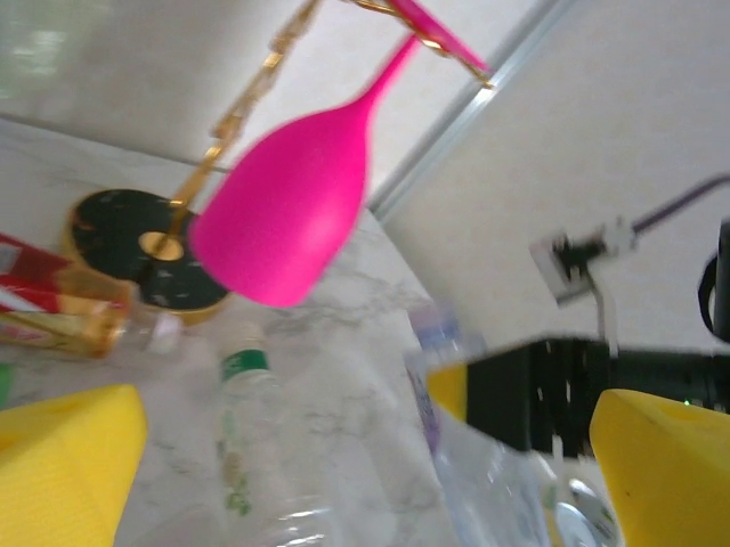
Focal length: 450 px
the point at <524, 237> distance from viewpoint - 28.5 inches.
the point at <481, 54> distance from viewpoint - 27.9 inches.
the point at <19, 43> distance from viewpoint - 15.5 inches.
